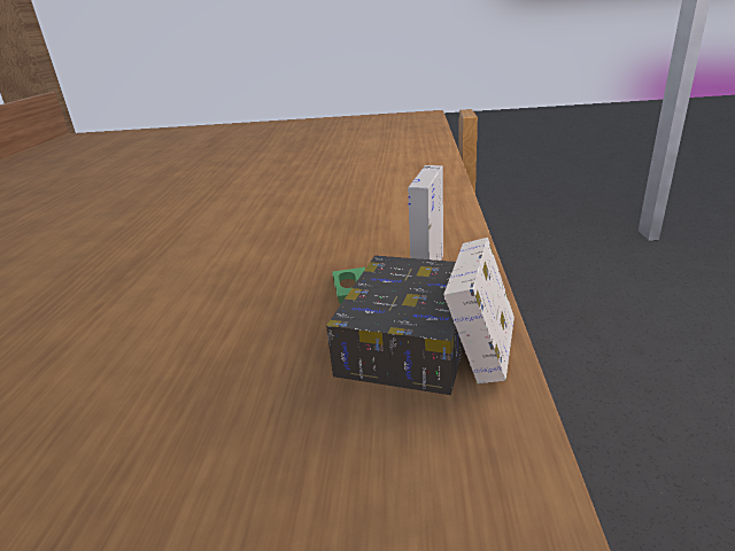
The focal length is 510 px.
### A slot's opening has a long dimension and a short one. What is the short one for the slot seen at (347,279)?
0.8 inches

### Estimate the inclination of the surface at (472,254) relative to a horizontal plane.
19°

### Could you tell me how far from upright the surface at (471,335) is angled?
0°

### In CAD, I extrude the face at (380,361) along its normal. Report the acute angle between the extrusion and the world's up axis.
90°

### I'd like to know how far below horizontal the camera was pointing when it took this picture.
28°

